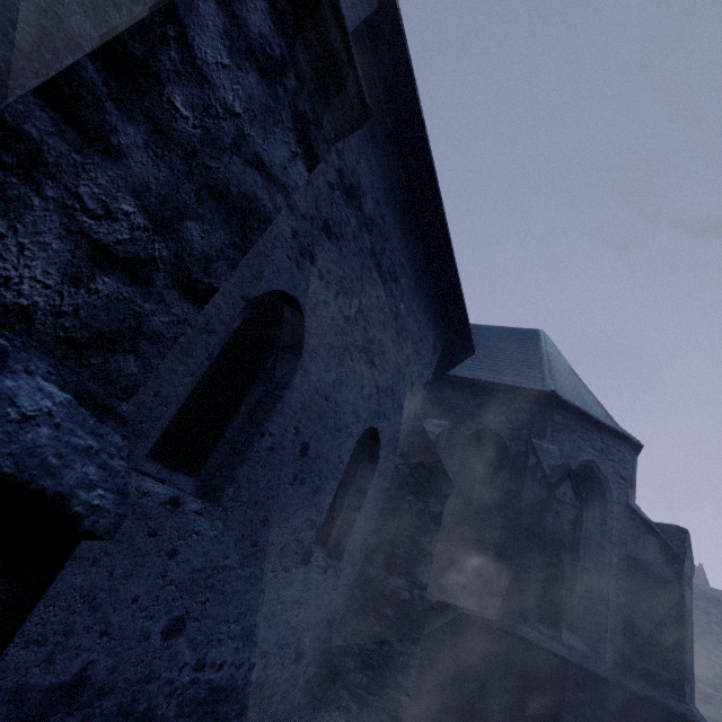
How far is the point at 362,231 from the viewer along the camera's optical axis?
482 cm

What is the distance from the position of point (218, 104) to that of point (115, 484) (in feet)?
3.74

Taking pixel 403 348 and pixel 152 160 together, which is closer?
pixel 152 160

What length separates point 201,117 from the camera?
3.61ft

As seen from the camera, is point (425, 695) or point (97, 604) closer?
point (97, 604)

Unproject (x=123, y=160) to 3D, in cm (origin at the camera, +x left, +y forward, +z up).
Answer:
(62, 94, 52)

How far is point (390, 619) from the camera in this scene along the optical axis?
5629 millimetres

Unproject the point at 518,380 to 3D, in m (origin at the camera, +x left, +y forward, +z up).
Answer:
(-4.28, 9.83, -0.54)

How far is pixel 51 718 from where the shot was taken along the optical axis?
234 centimetres

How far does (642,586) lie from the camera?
24.8 feet

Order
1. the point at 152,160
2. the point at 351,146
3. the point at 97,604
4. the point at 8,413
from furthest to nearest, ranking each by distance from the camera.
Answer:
the point at 351,146 > the point at 97,604 > the point at 152,160 > the point at 8,413

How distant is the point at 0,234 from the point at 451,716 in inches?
335

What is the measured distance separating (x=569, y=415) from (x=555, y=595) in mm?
4427

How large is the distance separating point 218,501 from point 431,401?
25.4 ft

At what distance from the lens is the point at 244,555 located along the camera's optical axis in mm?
3662

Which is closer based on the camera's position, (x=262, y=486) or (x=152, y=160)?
(x=152, y=160)

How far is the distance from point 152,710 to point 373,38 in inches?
281

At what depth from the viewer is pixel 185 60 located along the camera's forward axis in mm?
1036

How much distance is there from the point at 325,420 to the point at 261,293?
6.23 ft

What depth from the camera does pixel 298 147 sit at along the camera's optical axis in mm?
1454

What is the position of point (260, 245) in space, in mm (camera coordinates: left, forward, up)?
(934, 3338, 1069)

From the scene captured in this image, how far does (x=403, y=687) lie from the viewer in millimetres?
5207

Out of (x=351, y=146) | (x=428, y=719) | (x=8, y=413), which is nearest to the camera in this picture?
(x=8, y=413)
